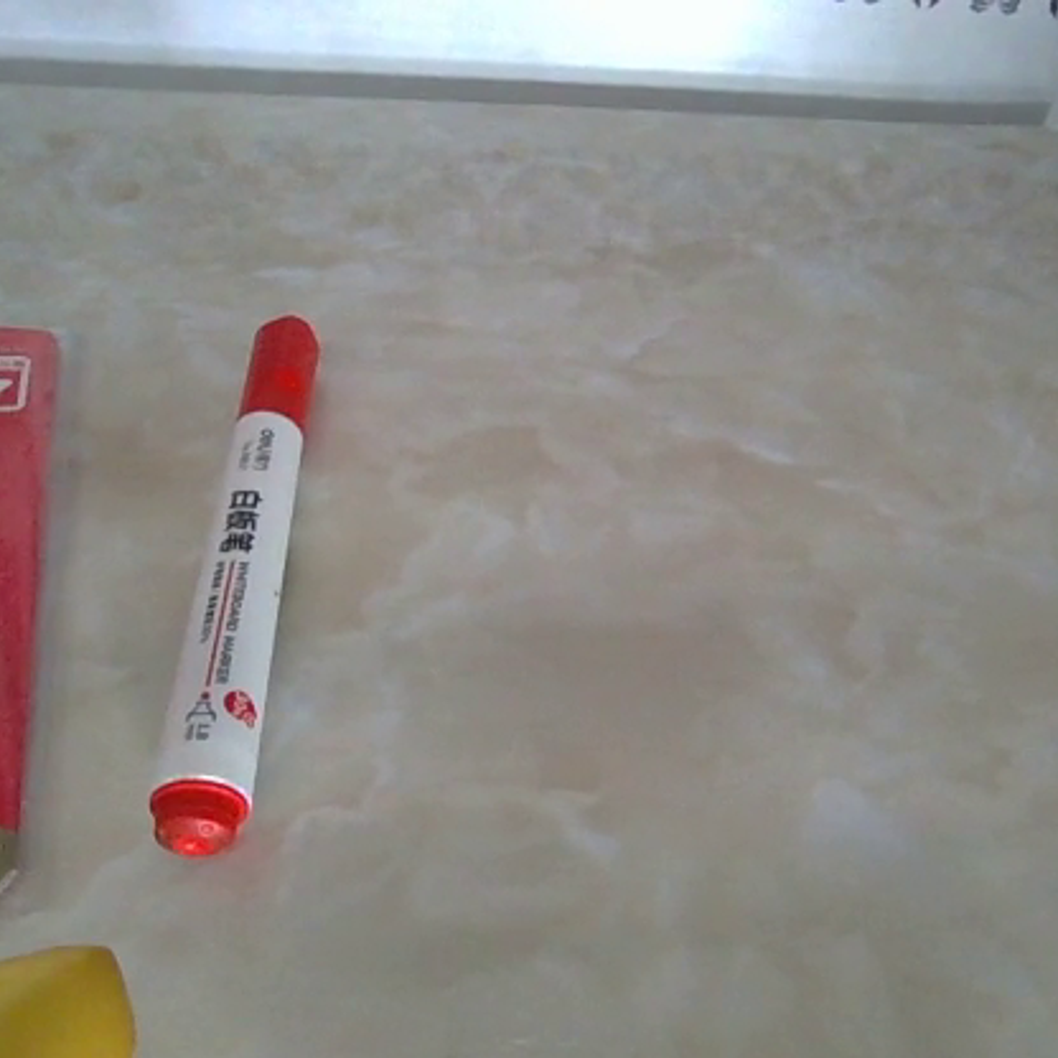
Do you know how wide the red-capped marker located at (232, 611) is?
That'd be about 16 mm.
